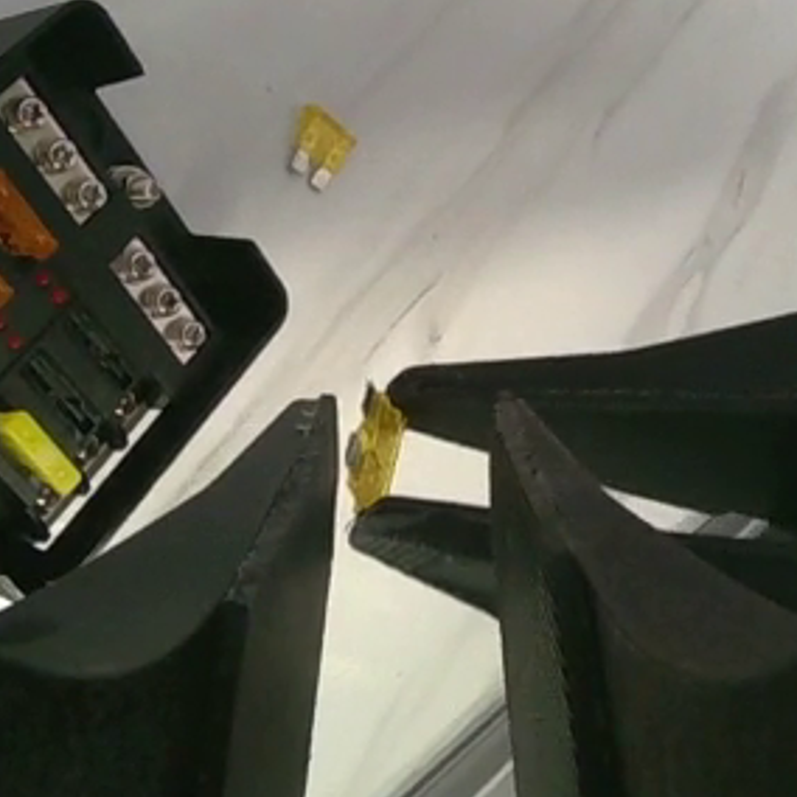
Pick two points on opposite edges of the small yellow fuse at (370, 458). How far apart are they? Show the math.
Actual span ≈ 1.9 cm
Edges: (357, 512), (386, 397)
Apparent span = √((386 - 357)² + (512 - 397)²) = 119 px
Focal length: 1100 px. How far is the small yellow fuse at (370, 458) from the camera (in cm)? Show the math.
Depth = focal length × actual span / apparent span = 1100 × 1.9 / 119 = 17.6 cm
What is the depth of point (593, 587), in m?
0.08
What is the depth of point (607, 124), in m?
0.42
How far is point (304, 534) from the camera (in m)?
0.10
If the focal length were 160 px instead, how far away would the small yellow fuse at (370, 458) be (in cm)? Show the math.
Depth = focal length × actual span / apparent span = 160 × 1.9 / 119 = 2.6 cm
